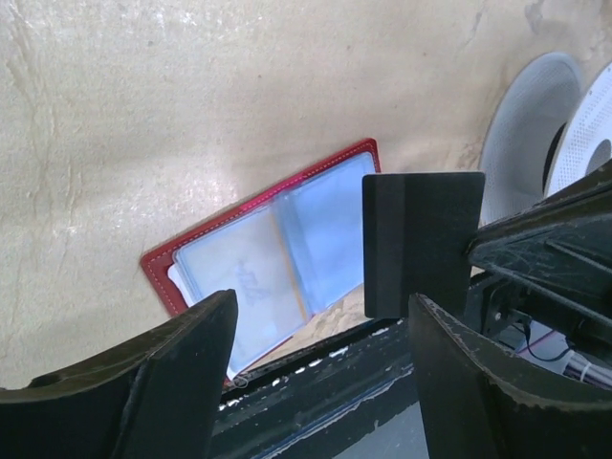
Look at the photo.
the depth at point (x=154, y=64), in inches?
~7.4 inches
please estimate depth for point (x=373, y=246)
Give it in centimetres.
~19.2 centimetres
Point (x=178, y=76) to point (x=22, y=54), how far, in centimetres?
~5.7 centimetres
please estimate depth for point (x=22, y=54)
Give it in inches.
~6.4 inches
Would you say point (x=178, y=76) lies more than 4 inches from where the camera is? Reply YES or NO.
YES
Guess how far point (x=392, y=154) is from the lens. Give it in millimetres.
~290 millimetres
